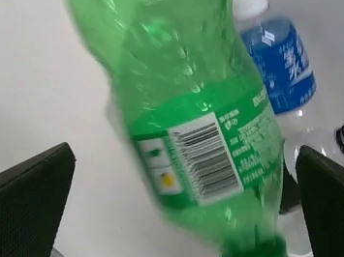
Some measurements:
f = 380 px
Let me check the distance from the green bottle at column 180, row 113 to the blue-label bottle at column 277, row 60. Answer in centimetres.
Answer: 16.9
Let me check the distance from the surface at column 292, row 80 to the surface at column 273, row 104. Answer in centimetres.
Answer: 2.7
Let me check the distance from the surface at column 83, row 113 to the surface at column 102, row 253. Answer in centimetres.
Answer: 20.3
